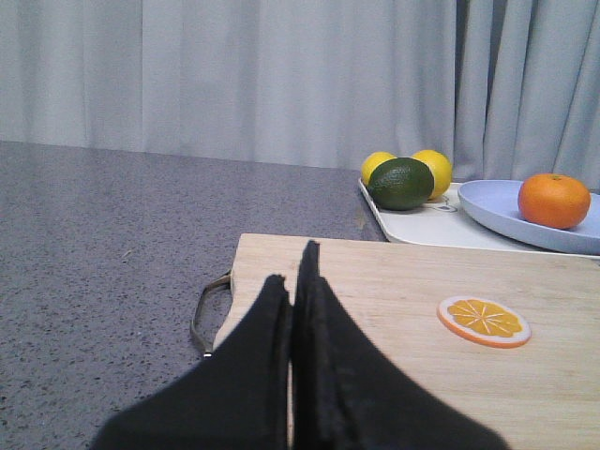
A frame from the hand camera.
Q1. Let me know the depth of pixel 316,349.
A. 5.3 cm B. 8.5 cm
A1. B

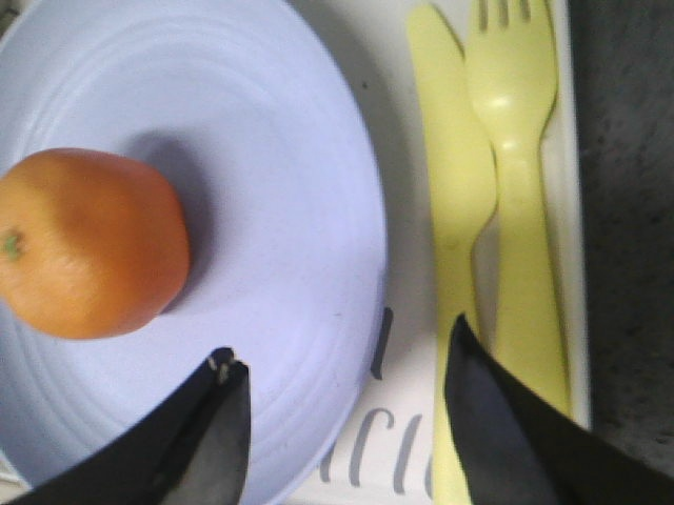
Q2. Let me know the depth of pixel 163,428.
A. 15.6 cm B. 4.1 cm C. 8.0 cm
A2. C

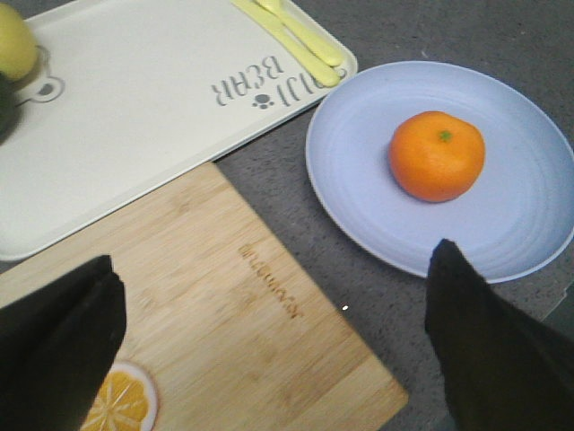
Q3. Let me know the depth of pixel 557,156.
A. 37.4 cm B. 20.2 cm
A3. A

